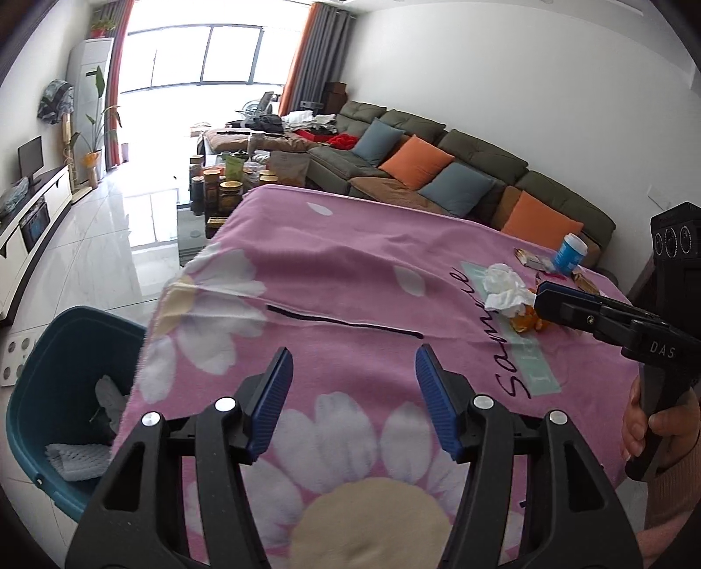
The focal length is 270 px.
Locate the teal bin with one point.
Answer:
[53,394]

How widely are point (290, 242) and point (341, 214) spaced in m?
0.12

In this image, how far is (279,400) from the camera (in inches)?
3.75

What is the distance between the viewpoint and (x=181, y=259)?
0.67 metres

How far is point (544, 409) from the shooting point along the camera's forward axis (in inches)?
6.48

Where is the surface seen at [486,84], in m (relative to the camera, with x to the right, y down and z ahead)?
(1.020, -1.531, 1.477)

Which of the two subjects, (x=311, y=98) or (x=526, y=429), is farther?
(x=311, y=98)

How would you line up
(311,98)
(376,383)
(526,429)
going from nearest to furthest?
(526,429), (376,383), (311,98)

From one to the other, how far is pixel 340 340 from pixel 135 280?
4.682 feet

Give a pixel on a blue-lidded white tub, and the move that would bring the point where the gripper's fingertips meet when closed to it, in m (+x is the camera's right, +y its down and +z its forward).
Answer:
[570, 252], offset (0.417, -0.092, 0.266)

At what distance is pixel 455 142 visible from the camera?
66.68 inches

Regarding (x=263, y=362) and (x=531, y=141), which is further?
(x=531, y=141)

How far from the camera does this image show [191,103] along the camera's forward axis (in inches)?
119.09

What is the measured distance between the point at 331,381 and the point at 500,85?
2252 millimetres

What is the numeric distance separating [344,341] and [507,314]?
17.1 centimetres

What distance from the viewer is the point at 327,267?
229 mm

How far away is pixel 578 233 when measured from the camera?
1030 millimetres

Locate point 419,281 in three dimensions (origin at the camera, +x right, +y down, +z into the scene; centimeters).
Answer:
(6.2, -0.1, 25.1)

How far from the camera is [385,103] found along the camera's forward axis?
2.39 m
